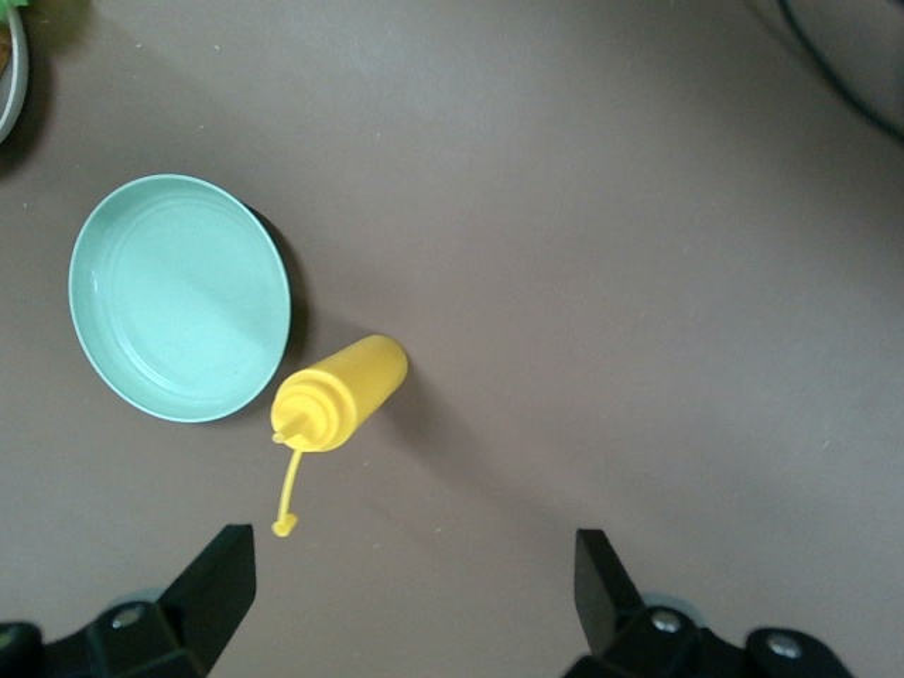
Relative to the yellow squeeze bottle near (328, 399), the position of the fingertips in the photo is lower.
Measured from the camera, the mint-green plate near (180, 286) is 455 mm away.
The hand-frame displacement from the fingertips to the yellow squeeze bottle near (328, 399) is 56 mm left, 13 mm up and 134 mm forward.
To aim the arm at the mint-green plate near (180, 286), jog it 217 mm left and 72 mm up.
